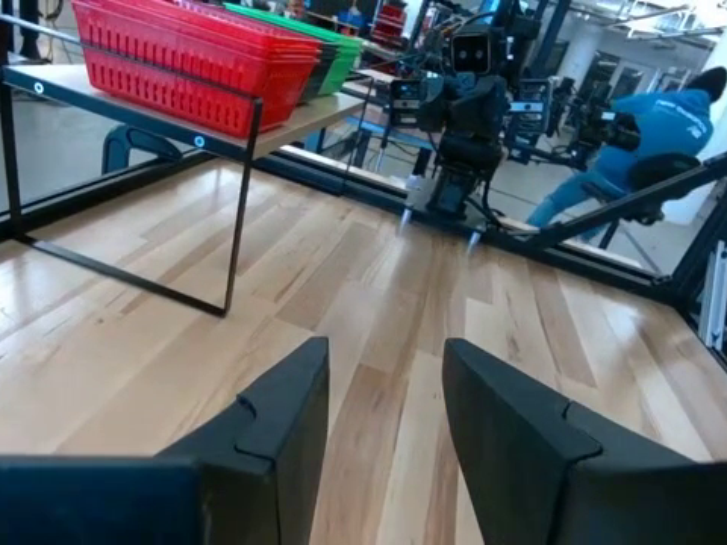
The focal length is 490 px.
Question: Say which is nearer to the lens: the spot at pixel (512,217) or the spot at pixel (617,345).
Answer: The spot at pixel (617,345).

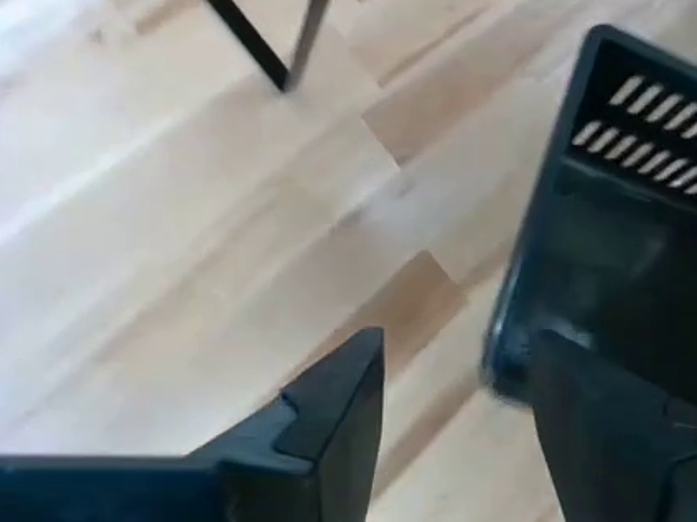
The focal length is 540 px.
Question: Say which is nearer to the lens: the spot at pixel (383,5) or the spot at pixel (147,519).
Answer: The spot at pixel (147,519).

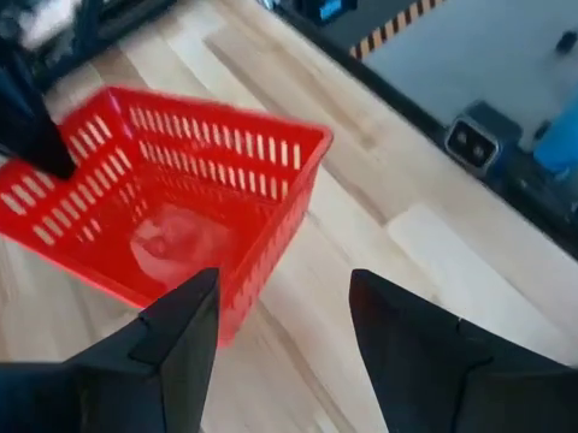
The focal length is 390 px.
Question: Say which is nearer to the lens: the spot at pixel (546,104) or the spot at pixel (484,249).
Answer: The spot at pixel (484,249).

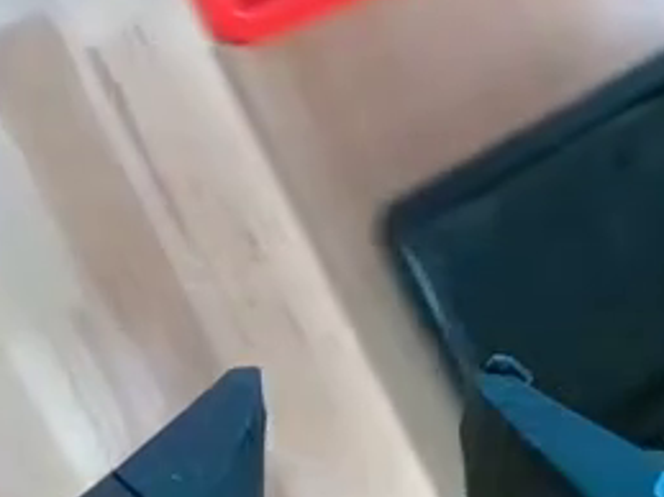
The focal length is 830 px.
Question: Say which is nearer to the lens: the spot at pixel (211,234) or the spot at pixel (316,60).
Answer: The spot at pixel (316,60).

